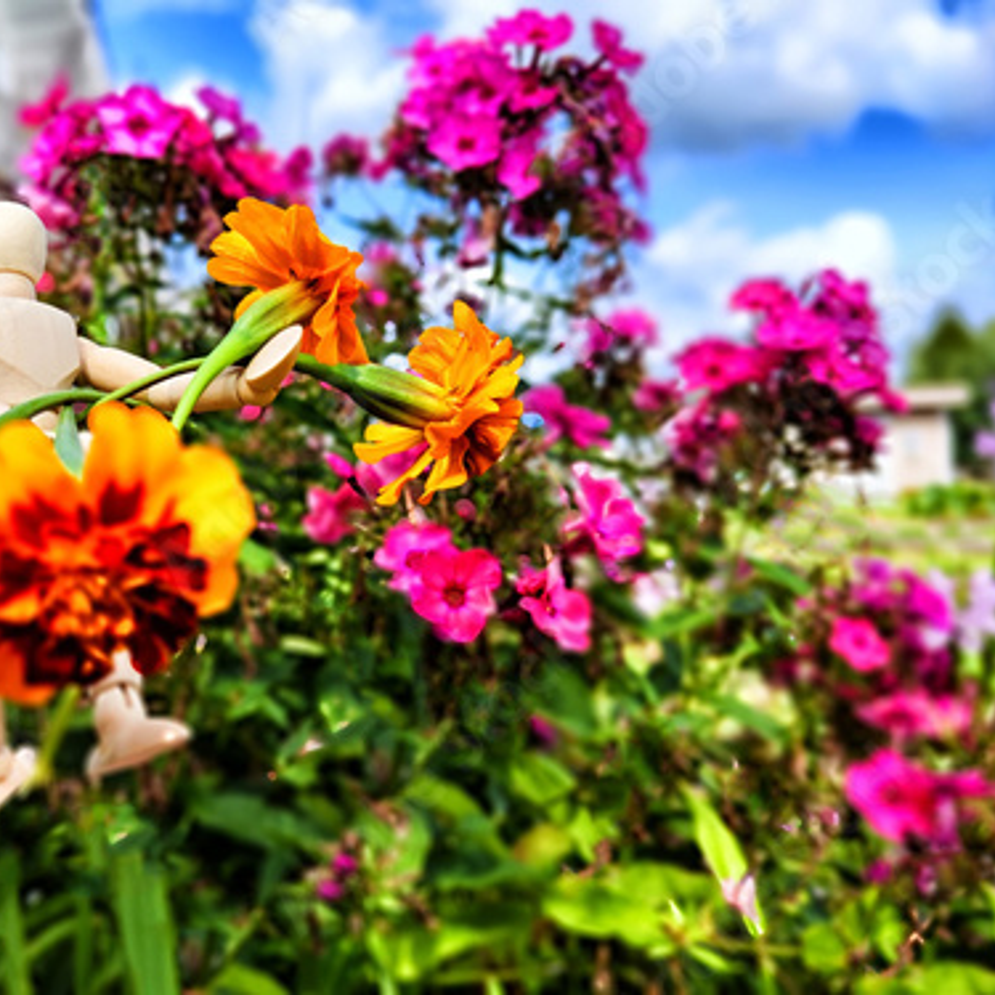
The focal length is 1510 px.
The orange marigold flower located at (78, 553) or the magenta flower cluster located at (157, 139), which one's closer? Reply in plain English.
the orange marigold flower

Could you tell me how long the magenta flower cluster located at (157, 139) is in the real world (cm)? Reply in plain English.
I make the magenta flower cluster located at (157, 139) about 10.2 cm.

